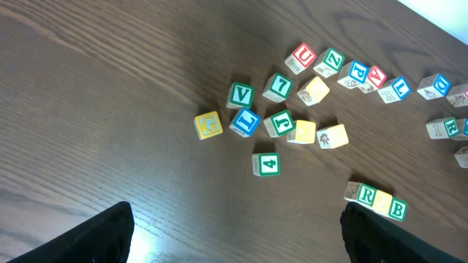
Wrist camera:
To place the yellow cube @ (301, 135) at the block @ (207, 121), the robot would have to move it horizontally to the left in the image.
Looking at the gripper, you'd find the blue-lettered cube @ (244, 124) off to the right in this shot.
